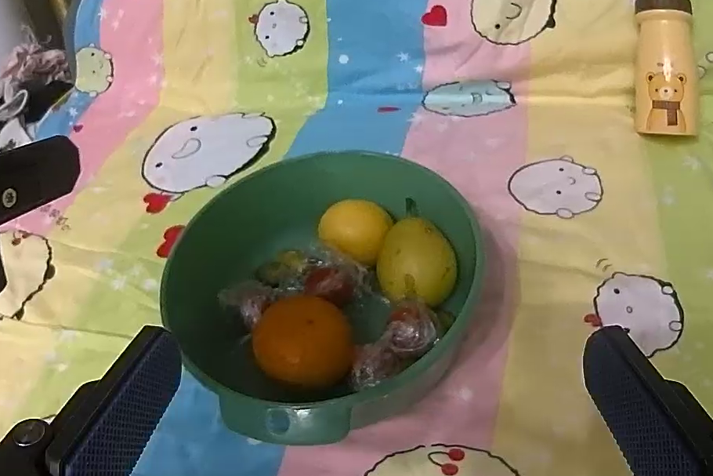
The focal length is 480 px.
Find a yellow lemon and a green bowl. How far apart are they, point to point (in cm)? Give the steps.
Yellow lemon: pixel (355, 228), depth ≈ 35.2 cm
Green bowl: pixel (272, 210), depth ≈ 37.7 cm
Offset in the image plane ≈ 6.9 cm
Depth offset = 37.7 - 35.2 = 2.5 cm
Distance = sqrt(offset in the image plane^2 + depth offset^2) = sqrt(6.9^2 + 2.5^2) = 7.3 cm
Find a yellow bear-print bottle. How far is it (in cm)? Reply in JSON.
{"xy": [668, 104], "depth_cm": 39.9}
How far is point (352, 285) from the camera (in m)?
0.338
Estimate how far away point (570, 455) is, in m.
0.240
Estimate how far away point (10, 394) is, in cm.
30.6
